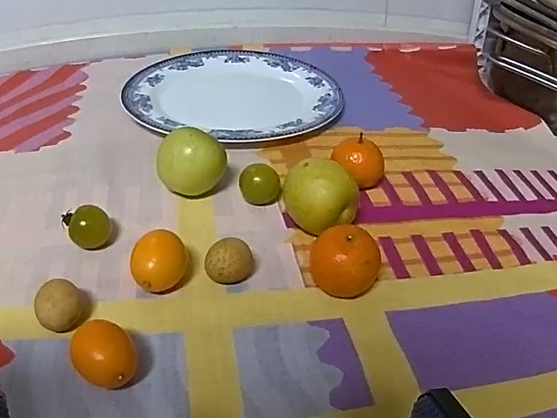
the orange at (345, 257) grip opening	40 mm
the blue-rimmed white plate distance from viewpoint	475 mm
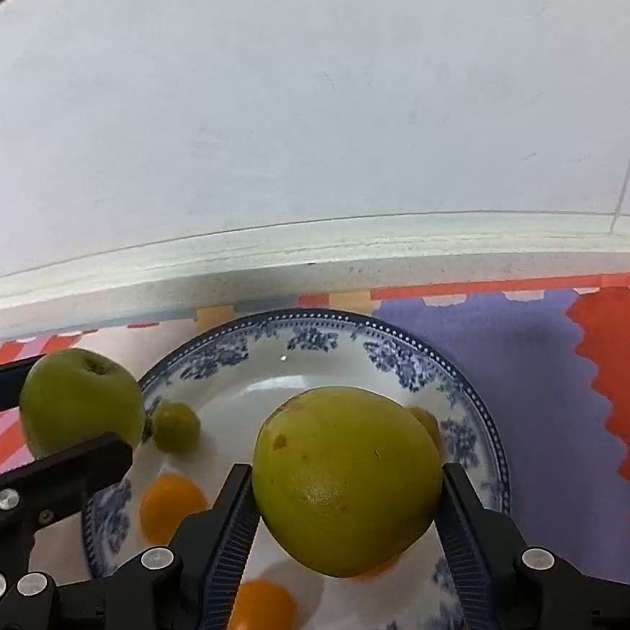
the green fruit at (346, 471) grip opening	46 mm
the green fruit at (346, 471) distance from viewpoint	96 mm
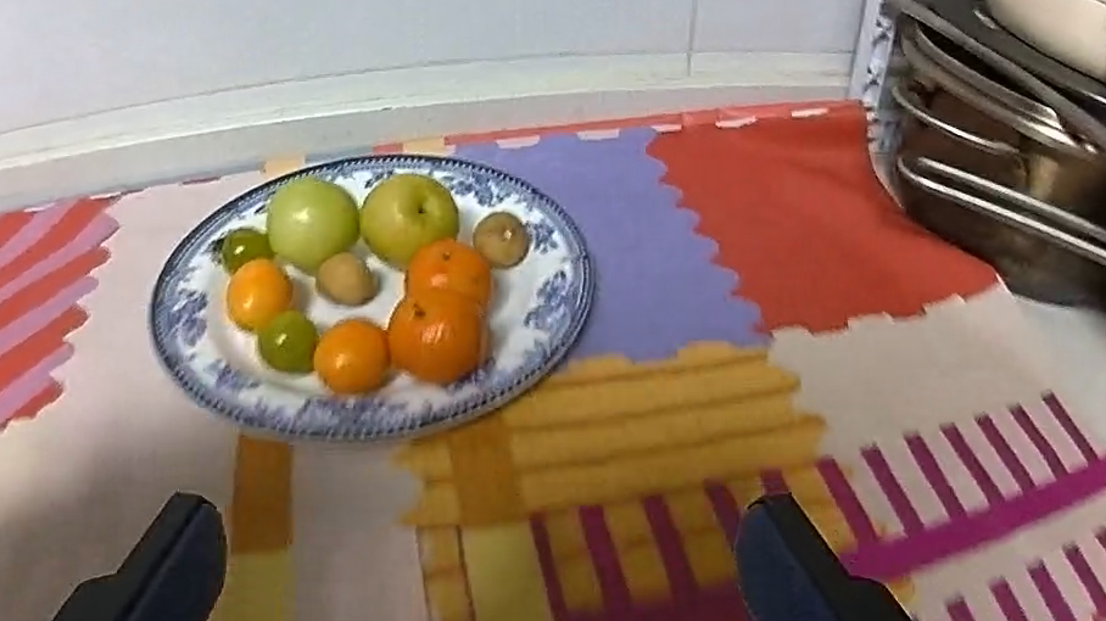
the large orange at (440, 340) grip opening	41 mm
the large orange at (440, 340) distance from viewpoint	300 mm
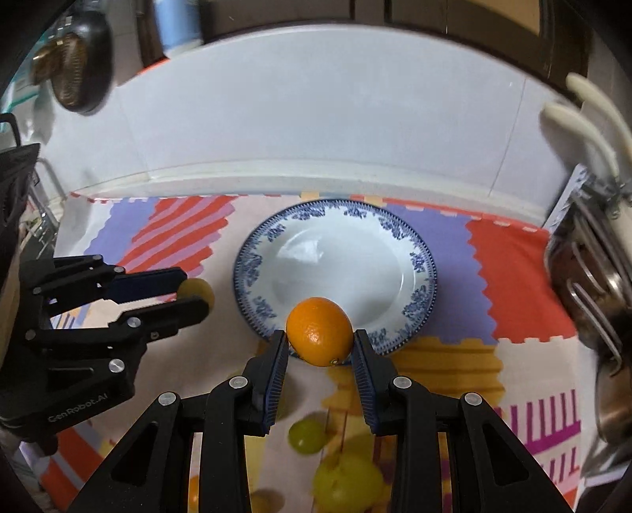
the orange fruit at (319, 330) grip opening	29 mm
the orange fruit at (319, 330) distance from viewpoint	108 mm
